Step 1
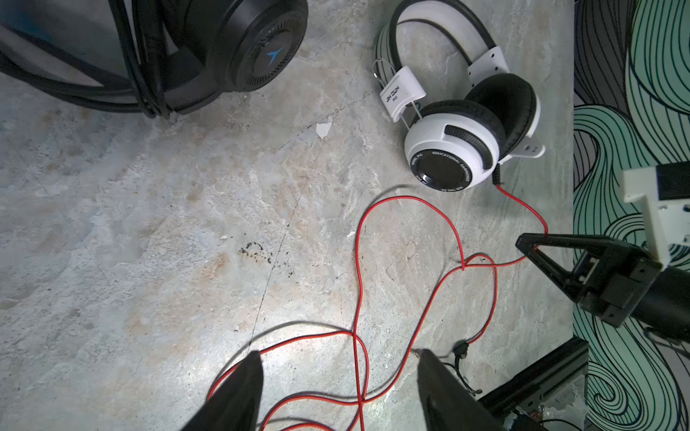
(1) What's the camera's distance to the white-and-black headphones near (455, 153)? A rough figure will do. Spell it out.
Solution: Two hundred thirty-five millimetres.
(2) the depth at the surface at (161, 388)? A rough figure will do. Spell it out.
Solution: Two hundred seven millimetres.
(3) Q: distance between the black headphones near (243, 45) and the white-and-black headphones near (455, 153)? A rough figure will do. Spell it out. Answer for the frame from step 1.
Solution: One hundred ninety-six millimetres.
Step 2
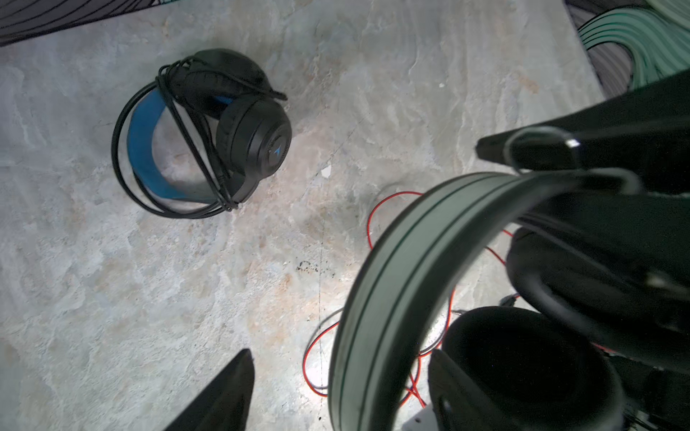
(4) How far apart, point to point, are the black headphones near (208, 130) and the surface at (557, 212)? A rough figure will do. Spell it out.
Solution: Three hundred seventy-nine millimetres.
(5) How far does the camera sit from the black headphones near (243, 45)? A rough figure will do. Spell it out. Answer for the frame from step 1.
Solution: One hundred fifty-three millimetres.
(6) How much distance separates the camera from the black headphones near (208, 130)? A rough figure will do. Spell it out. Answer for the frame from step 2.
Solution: Three hundred thirty-seven millimetres.
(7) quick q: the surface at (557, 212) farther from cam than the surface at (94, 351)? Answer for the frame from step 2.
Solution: No.
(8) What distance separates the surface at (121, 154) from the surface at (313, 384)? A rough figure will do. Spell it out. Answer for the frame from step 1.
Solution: Two hundred seventy-two millimetres.
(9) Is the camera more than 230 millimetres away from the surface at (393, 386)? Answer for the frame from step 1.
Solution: Yes.
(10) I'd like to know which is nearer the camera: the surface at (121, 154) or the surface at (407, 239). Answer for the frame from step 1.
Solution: The surface at (121, 154).
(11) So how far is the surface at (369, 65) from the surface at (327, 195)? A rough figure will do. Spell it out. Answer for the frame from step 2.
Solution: Two hundred seventeen millimetres.
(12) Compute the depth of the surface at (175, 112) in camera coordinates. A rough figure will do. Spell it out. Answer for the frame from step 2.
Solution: Two hundred ninety-seven millimetres.
